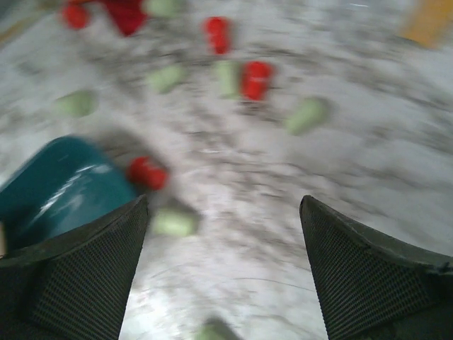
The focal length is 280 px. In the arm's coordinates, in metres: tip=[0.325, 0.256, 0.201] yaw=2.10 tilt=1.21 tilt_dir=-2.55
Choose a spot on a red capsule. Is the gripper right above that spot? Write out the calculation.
Red capsule: pixel (147, 173)
Where the gripper would land: (251, 238)
Offset right in the picture ~ -0.121 m
Offset up in the picture ~ 0.076 m
Picture right, in the arm's axes = (cos(yaw), sin(yaw)) = (cos(2.10), sin(2.10)) = (-0.505, 0.863)
Picture up, in the arm's axes = (-sin(yaw), cos(yaw)) = (-0.863, -0.505)
Move = offset right * picture right + offset up * picture up = -0.121 * (-0.505, 0.863) + 0.076 * (-0.863, -0.505) = (-0.004, -0.143) m
Target = tip + move = (0.325, 0.256) + (-0.004, -0.143) = (0.321, 0.113) m
Distance to move = sqrt((-0.004)**2 + (-0.143)**2) = 0.143 m
Lined up (within 0.02 m)? 0.143 >= 0.02, so no
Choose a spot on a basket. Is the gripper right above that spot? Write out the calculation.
Basket: pixel (56, 190)
Where the gripper would land: (251, 238)
Offset right in the picture ~ -0.263 m
Offset up in the picture ~ 0.066 m
Picture right, in the arm's axes = (cos(yaw), sin(yaw)) = (cos(2.10), sin(2.10)) = (-0.505, 0.863)
Picture up, in the arm's axes = (-sin(yaw), cos(yaw)) = (-0.863, -0.505)
Move = offset right * picture right + offset up * picture up = -0.263 * (-0.505, 0.863) + 0.066 * (-0.863, -0.505) = (0.076, -0.260) m
Target = tip + move = (0.325, 0.256) + (0.076, -0.260) = (0.401, -0.004) m
Distance to move = sqrt(0.076**2 + (-0.260)**2) = 0.271 m
Lined up (within 0.02 m)? 0.271 >= 0.02, so no
